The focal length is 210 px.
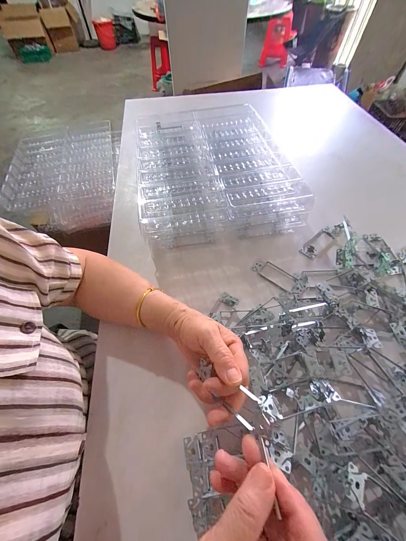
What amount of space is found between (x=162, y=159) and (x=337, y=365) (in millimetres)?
562

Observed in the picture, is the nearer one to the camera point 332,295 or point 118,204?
point 332,295

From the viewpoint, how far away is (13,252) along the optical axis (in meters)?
0.234

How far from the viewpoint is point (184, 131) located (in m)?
0.607

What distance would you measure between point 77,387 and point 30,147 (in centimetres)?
94.9

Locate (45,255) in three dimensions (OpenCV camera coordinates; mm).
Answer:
(-208, -20, 280)

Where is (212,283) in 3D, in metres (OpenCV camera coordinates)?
(0.019, 0.025, 0.424)

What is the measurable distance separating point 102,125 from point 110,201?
38.5 centimetres

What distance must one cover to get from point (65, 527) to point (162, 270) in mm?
378

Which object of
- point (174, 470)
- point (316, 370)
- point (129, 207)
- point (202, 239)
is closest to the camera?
point (174, 470)

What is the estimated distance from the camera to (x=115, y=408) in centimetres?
32.1

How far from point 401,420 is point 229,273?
1.057ft

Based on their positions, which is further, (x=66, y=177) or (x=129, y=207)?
(x=66, y=177)

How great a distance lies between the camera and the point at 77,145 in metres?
0.802

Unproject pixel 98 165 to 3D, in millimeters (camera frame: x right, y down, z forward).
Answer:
(-359, -362, 733)

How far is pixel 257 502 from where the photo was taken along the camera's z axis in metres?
0.160

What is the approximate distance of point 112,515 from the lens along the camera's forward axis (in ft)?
0.834

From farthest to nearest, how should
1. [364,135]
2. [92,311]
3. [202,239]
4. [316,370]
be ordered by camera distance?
[364,135] > [202,239] > [92,311] > [316,370]

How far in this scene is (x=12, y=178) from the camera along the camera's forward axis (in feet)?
2.320

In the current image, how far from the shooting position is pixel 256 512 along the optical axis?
156mm

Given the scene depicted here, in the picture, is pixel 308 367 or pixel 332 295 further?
pixel 332 295

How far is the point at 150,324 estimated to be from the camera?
0.335 metres

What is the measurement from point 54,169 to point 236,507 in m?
0.959
